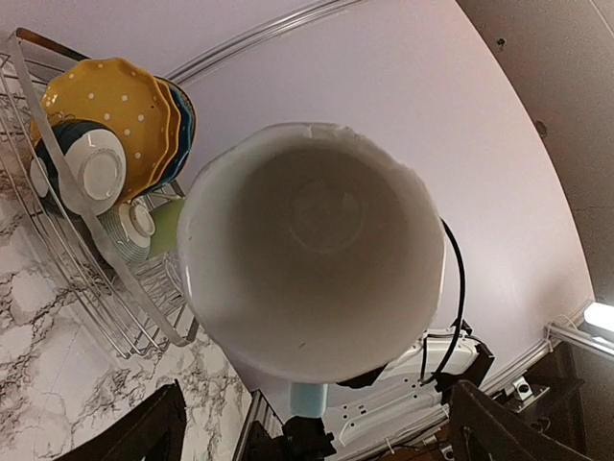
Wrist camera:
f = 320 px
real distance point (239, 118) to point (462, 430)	71 centimeters
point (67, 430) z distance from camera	20 centimeters
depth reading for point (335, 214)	14 centimeters
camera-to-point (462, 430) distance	8 centimeters
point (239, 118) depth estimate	68 centimeters
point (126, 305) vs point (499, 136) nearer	point (126, 305)
